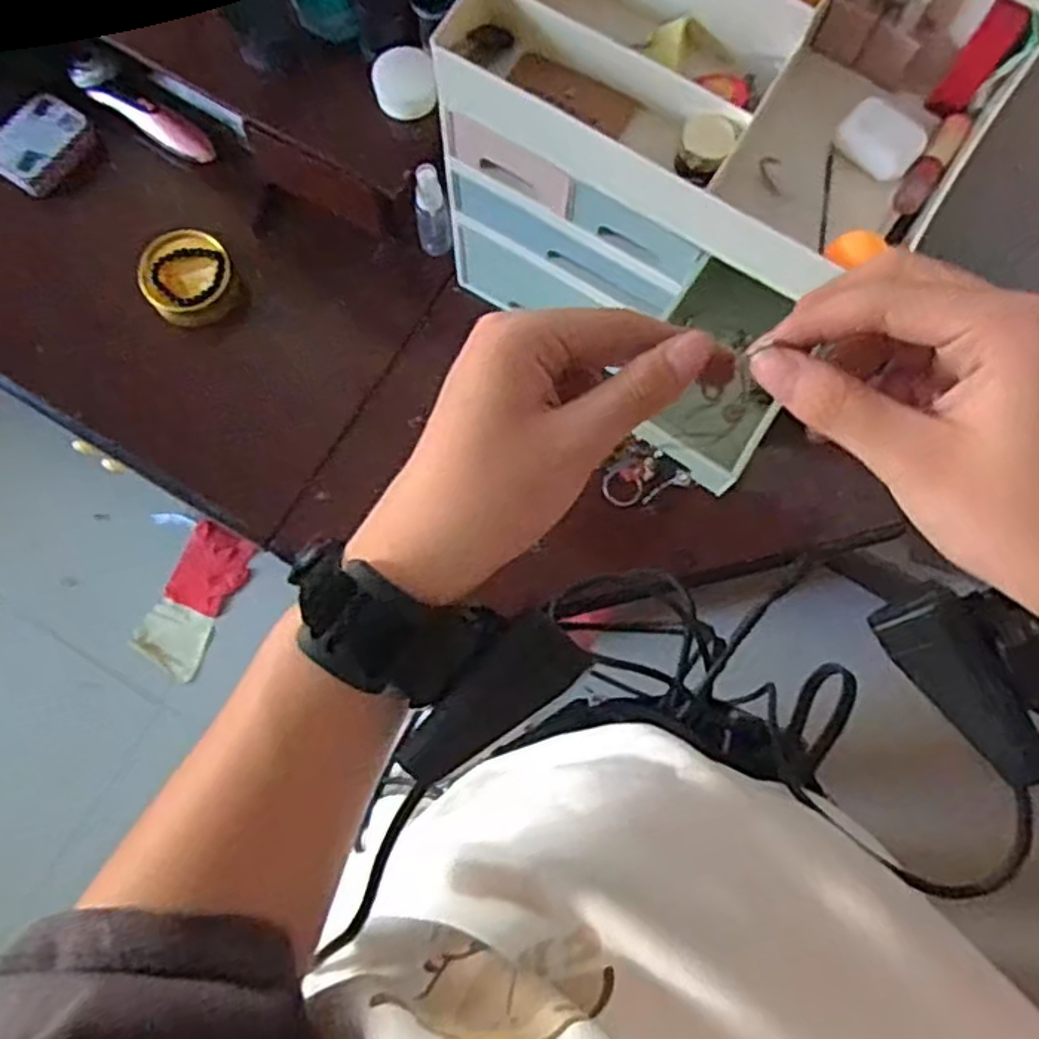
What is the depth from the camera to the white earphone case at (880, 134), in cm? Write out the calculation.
Edge pixels: (848, 113), (912, 164)
Physical size across the view ≈ 5.2 cm
Size in the image = √((912 - 848)² + (164 - 113)²) = 82 px
Focal length ≈ 840 px
Distance = focal length × physical size / size in the image = 840 × 5.2 / 82 = 53.3 cm
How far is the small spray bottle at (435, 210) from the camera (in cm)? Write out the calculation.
Edge pixels: (425, 163), (438, 257)
Physical size across the view ≈ 8.7 cm
Size in the image = √((438 - 425)² + (257 - 163)²) = 95 px
Distance = focal length × physical size / size in the image = 840 × 8.7 / 95 = 76.9 cm
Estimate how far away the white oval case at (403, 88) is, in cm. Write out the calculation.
Edge pixels: (403, 46), (403, 122)
Physical size across the view ≈ 6.7 cm
Size in the image = 122 - 46 = 76 px
Distance = focal length × physical size / size in the image = 840 × 6.7 / 76 = 74.1 cm
